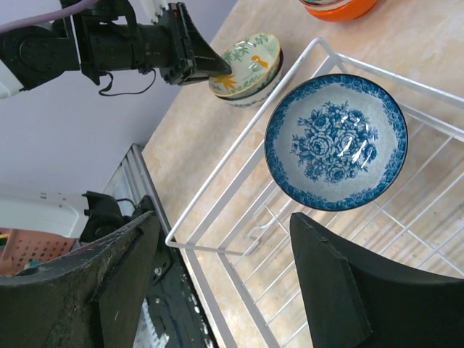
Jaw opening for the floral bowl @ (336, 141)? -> From the image, the width of the floral bowl @ (336, 141) is estimated at 11.6 cm.
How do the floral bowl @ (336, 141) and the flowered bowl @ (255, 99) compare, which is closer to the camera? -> Of the floral bowl @ (336, 141) and the flowered bowl @ (255, 99), the lower depth value goes to the floral bowl.
